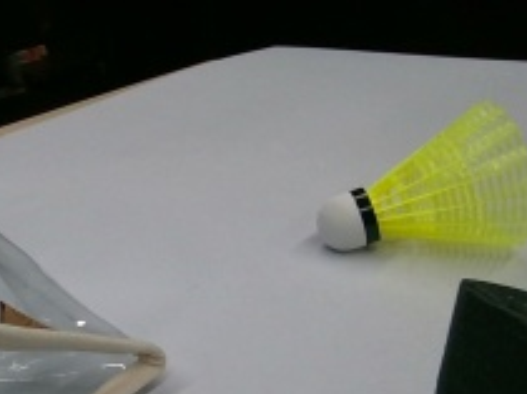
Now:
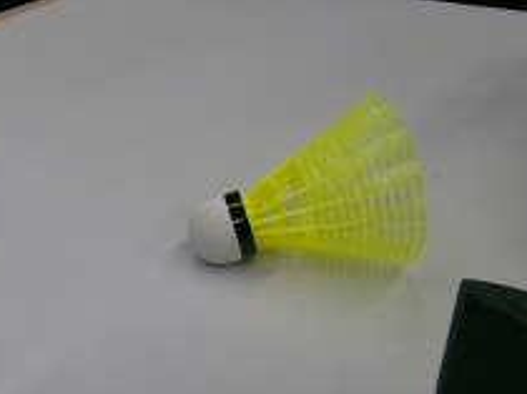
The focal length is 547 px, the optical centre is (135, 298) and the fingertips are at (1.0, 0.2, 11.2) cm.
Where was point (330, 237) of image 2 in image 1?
[446, 218]
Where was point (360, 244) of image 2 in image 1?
[474, 225]
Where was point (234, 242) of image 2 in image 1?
[360, 227]
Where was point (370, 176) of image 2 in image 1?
[482, 162]
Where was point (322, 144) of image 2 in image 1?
[437, 143]
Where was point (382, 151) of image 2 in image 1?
[493, 142]
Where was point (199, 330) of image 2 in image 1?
[334, 295]
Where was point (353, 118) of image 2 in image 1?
[464, 121]
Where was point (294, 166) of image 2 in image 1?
[413, 163]
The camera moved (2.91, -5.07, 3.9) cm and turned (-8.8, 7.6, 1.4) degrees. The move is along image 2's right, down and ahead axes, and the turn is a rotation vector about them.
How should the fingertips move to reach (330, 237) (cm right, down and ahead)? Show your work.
Same point in image 1: (446, 218)
Lens distortion: small
With the camera's turn undone = (446, 218) rotated by (8.8, -7.6, -1.4) degrees = (362, 131)
Disparity in y = 131 − 237 = -106 px
Pixels from centre = 131 − 298 = -167 px
Depth = (focal length × move down − pixels from centre × move ahead) ÷ disparity = (547 × (-5.07) − (-167) × 3.9) ÷ (-106) = (-2773.29 − (-651.3)) ÷ (-106) = -2121.99 ÷ (-106) = 20.0 cm
Right of the camera = (x − centre x) × depth ÷ focal length = (330 − 135) × 20.0 ÷ 547 = 7.1 cm
Down from the camera = (y − centre y) × depth ÷ focal length = (237 − 298) × 20.0 ÷ 547 = -2.2 cm
Offset = (right, down, depth) − fingertips = (7.1, -2.2, 20.0) − (1.0, 0.2, 11.2) = (6.1, -2.4, 8.8) cm
Between the fingers? no
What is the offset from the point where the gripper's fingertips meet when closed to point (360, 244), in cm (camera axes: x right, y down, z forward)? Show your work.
Same point in image 1: (474, 225)
Lens distortion: small
With the camera's turn undone = (474, 225) rotated by (8.8, -7.6, -1.4) degrees = (387, 138)
Disparity in y = 138 − 244 = -106 px
Pixels from centre = 138 − 298 = -160 px
Depth = (focal length × move down − pixels from centre × move ahead) ÷ disparity = (547 × (-5.07) − (-160) × 3.9) ÷ (-106) = (-2773.29 − (-624)) ÷ (-106) = -2149.29 ÷ (-106) = 20.3 cm
Right of the camera = (x − centre x) × depth ÷ focal length = (360 − 135) × 20.3 ÷ 547 = 8.4 cm
Down from the camera = (y − centre y) × depth ÷ focal length = (244 − 298) × 20.3 ÷ 547 = -2.0 cm
Offset = (right, down, depth) − fingertips = (8.4, -2.0, 20.3) − (1.0, 0.2, 11.2) = (7.4, -2.2, 9.1) cm
Between the fingers? no
